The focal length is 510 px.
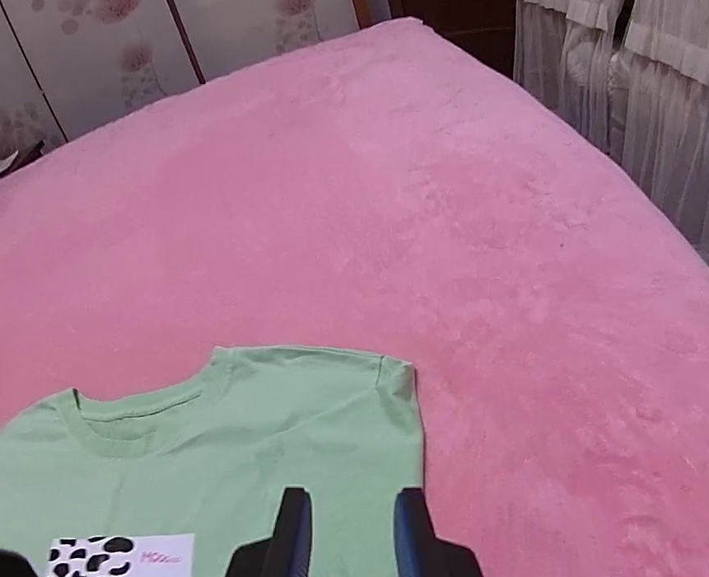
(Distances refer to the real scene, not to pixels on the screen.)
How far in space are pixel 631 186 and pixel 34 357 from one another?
701mm

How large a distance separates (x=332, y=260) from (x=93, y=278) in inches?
13.86

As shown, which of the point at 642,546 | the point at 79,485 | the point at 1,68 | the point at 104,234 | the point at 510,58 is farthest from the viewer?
the point at 510,58

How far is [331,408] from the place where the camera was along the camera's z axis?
341 millimetres

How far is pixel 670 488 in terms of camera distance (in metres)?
0.238

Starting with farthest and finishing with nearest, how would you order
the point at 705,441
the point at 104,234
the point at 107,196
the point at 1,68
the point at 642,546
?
the point at 1,68
the point at 107,196
the point at 104,234
the point at 705,441
the point at 642,546

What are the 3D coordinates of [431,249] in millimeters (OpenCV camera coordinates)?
(69, -36, 456)

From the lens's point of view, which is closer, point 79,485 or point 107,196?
point 79,485

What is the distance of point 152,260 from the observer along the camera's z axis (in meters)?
0.588

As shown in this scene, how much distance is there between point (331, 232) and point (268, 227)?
0.084 metres

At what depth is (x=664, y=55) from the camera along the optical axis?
844 millimetres

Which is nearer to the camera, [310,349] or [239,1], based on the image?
[310,349]

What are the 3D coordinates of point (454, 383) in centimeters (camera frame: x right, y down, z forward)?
(6.9, 6.4, 33.5)

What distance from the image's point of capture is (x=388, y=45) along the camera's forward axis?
3.585 feet

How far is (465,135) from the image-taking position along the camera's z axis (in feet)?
2.014

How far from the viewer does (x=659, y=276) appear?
365 mm

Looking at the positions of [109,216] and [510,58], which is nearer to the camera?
[109,216]

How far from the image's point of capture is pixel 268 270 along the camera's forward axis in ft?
1.630

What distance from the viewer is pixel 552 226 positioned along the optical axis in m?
0.439

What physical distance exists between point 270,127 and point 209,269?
40.5cm

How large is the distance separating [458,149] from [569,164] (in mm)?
137

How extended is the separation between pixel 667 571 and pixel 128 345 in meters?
0.491

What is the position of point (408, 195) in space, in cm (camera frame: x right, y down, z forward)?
(5.7, -10.1, 53.7)
